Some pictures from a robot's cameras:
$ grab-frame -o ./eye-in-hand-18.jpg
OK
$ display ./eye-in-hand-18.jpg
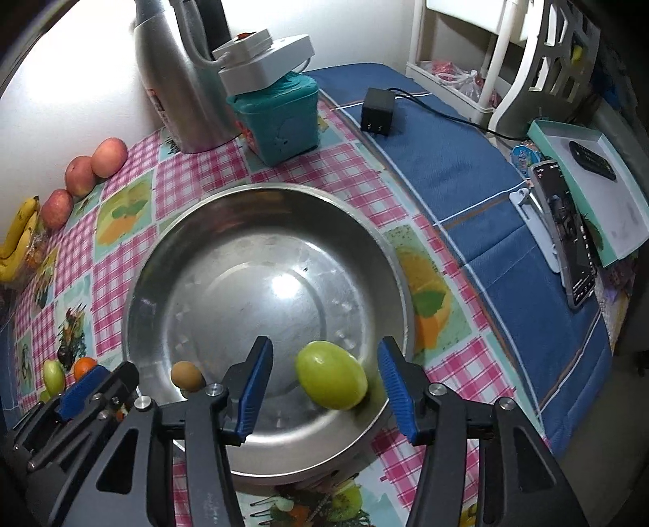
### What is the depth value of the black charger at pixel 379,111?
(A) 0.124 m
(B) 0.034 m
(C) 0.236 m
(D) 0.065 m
C

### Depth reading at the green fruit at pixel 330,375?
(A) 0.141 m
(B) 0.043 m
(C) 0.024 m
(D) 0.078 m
A

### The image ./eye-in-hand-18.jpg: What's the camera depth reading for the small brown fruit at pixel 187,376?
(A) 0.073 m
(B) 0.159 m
B

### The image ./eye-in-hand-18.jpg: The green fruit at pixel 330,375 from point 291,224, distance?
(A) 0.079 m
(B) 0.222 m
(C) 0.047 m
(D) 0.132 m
D

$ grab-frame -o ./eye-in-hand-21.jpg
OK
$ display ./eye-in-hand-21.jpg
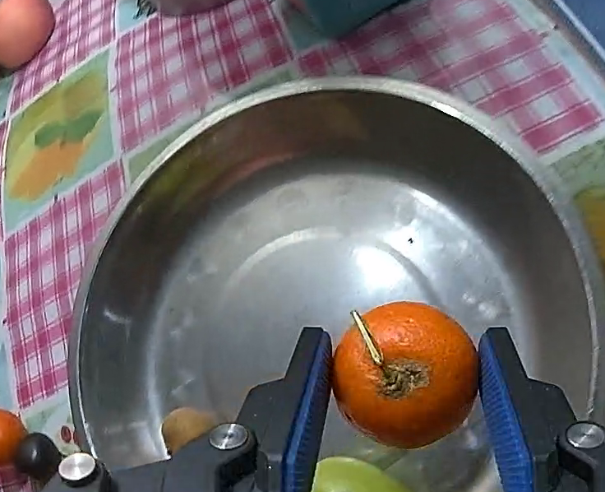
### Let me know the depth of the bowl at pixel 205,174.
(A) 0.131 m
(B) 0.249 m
B

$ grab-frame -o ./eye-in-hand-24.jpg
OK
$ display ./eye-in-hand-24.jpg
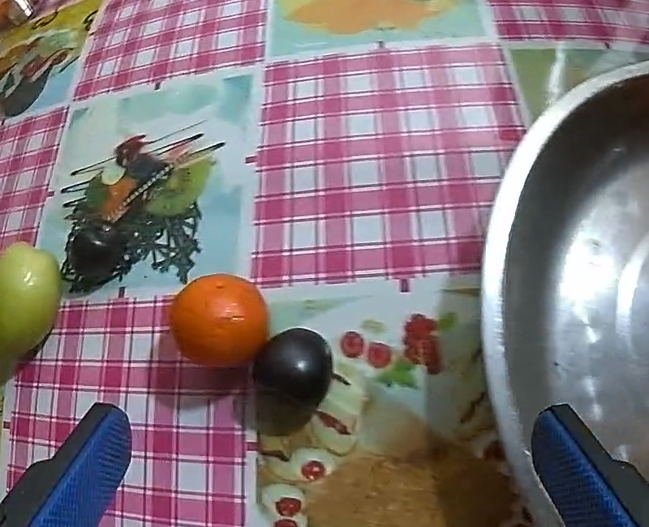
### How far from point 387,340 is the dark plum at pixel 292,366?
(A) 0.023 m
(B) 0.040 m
B

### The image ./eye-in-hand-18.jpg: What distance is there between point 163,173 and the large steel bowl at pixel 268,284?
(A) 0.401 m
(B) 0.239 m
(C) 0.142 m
B

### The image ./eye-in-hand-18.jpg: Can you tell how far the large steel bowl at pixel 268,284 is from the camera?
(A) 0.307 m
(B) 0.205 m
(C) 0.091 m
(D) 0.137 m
B

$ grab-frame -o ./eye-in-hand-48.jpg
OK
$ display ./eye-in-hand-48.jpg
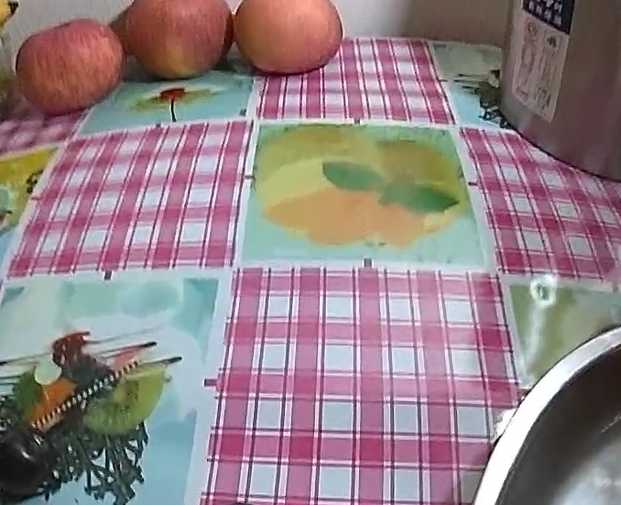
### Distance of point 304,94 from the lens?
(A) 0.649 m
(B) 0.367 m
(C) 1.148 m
B

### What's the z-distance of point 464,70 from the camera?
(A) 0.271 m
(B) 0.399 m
B

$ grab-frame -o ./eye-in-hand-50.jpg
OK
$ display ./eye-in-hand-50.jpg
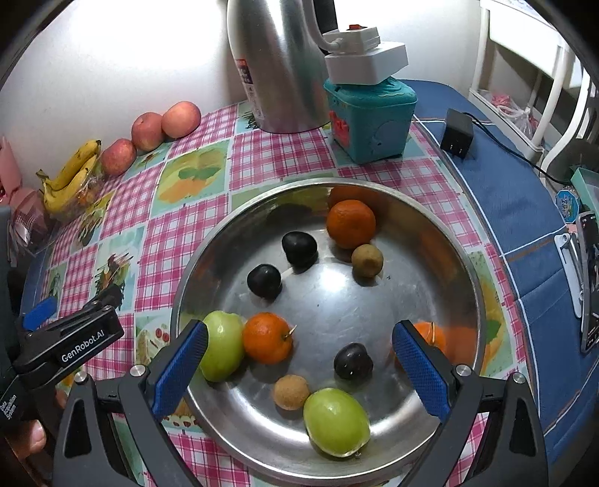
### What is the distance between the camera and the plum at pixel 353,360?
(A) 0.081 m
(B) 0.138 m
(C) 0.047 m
B

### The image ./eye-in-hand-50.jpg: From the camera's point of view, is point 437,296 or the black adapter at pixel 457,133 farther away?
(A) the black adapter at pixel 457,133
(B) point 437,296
A

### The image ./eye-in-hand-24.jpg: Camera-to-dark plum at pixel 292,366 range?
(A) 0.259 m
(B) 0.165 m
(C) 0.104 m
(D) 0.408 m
B

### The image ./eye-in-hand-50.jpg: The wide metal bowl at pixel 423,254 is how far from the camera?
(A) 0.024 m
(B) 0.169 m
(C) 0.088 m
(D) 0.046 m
B

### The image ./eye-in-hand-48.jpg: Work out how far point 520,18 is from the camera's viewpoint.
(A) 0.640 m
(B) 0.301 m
B

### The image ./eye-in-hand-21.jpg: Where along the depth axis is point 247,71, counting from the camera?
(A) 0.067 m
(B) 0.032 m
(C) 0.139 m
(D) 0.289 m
D

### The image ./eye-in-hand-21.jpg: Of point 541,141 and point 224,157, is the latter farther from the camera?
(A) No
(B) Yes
B

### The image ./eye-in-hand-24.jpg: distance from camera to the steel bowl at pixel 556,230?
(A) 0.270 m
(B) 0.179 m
B

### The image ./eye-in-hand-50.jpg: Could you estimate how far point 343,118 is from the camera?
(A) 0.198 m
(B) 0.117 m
A

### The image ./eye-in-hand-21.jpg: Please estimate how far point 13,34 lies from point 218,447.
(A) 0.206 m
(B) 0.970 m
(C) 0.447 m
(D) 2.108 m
C

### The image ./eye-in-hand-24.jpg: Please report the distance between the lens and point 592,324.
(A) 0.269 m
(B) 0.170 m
B

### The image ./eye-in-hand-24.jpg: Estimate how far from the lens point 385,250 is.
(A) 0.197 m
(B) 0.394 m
A

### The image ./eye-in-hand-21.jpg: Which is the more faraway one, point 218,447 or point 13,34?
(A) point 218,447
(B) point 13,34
B

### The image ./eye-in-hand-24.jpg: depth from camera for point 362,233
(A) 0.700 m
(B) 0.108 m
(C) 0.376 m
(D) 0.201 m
D

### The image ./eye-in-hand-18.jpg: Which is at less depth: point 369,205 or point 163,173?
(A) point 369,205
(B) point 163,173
A

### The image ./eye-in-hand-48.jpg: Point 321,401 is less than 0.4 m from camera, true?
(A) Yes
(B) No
A

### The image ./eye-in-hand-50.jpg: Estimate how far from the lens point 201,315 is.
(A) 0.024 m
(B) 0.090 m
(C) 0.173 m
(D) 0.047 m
C

